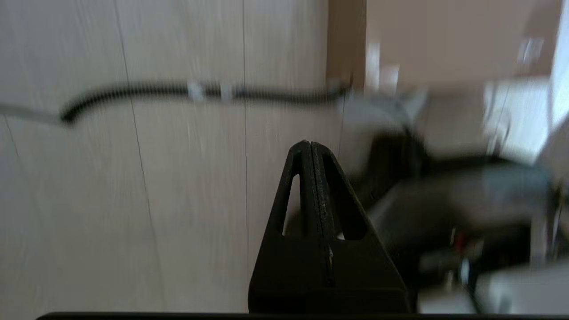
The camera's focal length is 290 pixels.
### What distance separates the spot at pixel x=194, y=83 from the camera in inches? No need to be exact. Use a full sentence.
The distance from the camera to the spot at pixel x=194, y=83 comes out to 22 inches.

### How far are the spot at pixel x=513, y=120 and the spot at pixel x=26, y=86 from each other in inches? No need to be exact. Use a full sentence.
From the spot at pixel x=513, y=120 to the spot at pixel x=26, y=86 it is 41 inches.

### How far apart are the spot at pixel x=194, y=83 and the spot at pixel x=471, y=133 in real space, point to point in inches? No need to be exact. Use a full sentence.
A straight line from the spot at pixel x=194, y=83 to the spot at pixel x=471, y=133 would be 26 inches long.

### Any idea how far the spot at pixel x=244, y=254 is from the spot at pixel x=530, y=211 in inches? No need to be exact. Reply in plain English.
Straight-line distance, the spot at pixel x=244, y=254 to the spot at pixel x=530, y=211: 22 inches.

